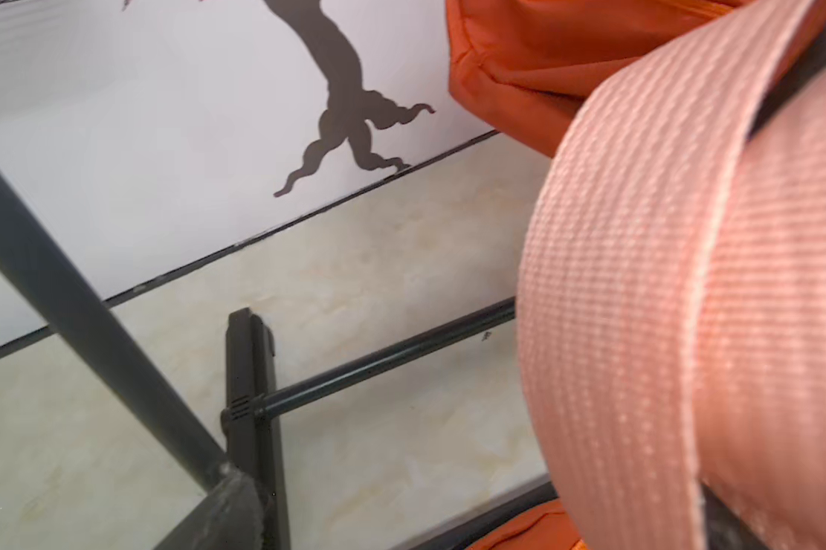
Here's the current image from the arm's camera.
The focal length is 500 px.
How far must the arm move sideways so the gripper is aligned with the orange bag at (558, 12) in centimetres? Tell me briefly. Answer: Probably 7.0 centimetres to the right.
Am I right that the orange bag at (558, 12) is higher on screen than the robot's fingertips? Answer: Yes.
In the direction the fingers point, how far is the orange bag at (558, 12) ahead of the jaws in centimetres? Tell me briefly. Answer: About 27.2 centimetres, forward only.
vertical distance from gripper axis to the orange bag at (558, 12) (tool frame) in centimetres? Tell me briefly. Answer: Nudge it 5.7 centimetres up.
